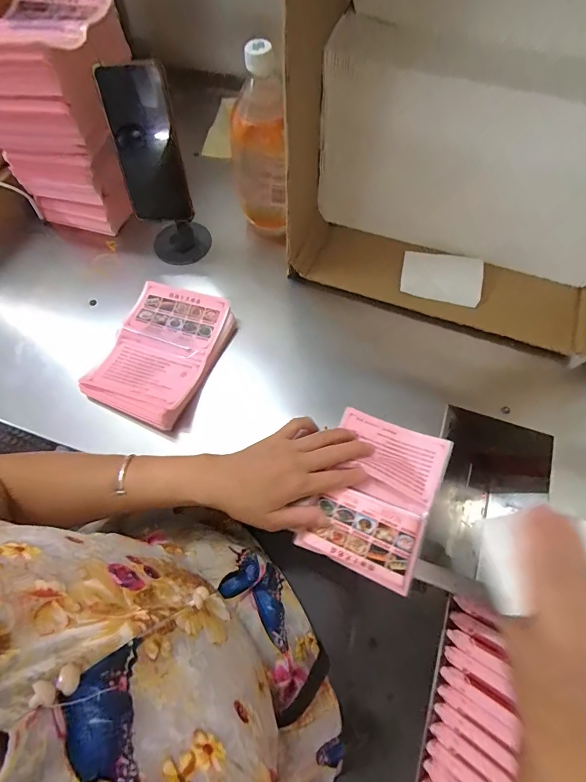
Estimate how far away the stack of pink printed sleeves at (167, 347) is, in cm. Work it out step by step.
Edge pixels: (201, 293), (120, 413)
Real size ≈ 18.1 cm
Size in pixels = √((201 - 120)² + (413 - 293)²) = 145 px
Focal length ≈ 370 px
Distance = focal length × real size / size in pixels = 370 × 18.1 / 145 = 46.2 cm
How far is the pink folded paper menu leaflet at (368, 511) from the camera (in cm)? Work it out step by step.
Edge pixels: (398, 425), (350, 569)
Real size ≈ 16.0 cm
Size in pixels = √((398 - 350)² + (569 - 425)²) = 152 px
Distance = focal length × real size / size in pixels = 370 × 16.0 / 152 = 38.9 cm
